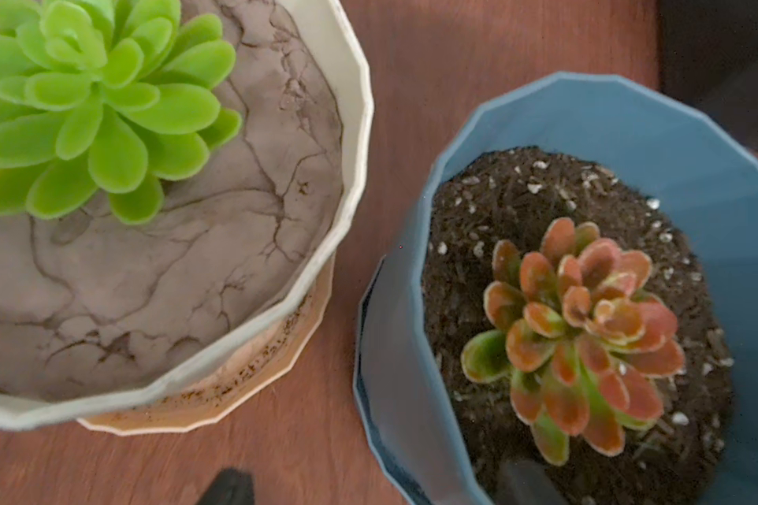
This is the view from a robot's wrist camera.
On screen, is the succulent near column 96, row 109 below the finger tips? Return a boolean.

False.

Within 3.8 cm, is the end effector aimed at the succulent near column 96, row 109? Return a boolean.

false

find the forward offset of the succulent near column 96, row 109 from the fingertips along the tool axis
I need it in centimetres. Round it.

5 cm or so.

